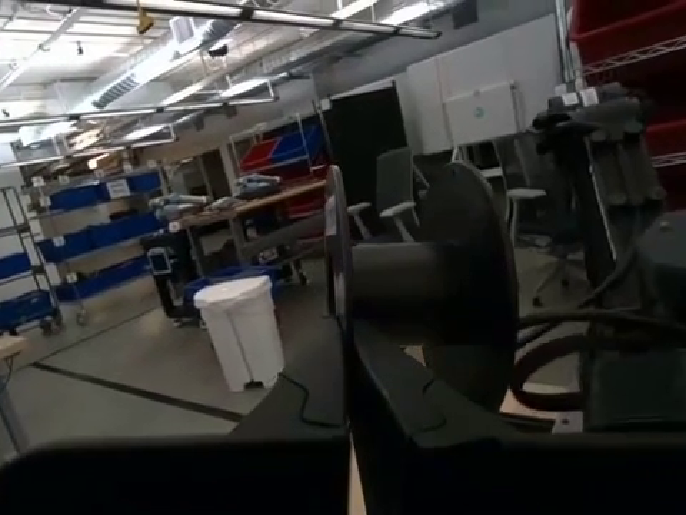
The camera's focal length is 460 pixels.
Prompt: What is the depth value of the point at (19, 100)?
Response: around 504.2 centimetres

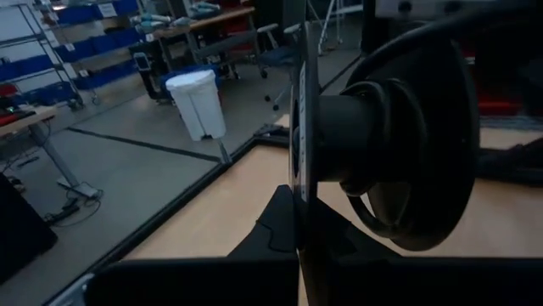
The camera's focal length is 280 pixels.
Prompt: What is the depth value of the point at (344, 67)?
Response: around 372.3 centimetres

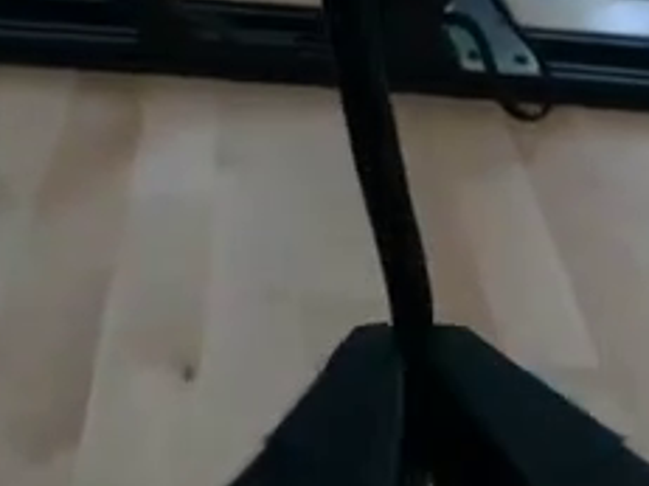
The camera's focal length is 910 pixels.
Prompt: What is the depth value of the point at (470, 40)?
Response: around 56.8 centimetres

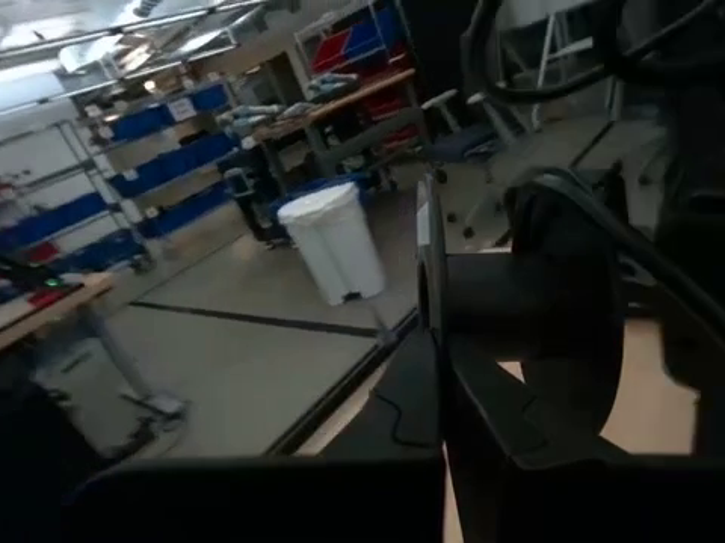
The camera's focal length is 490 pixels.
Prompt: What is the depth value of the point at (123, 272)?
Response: around 513.4 centimetres

